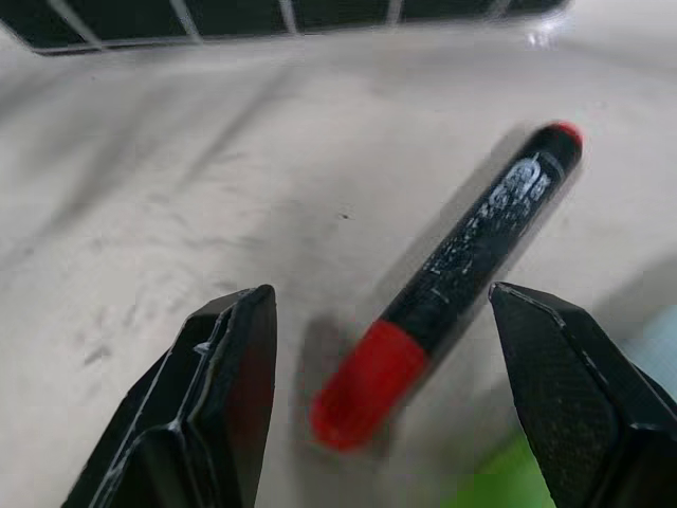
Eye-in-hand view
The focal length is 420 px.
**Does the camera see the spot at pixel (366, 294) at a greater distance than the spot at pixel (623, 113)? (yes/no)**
No.

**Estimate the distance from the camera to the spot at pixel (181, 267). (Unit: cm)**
Approximately 14.1 centimetres.

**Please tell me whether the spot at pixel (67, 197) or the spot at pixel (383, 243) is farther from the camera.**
The spot at pixel (67, 197).

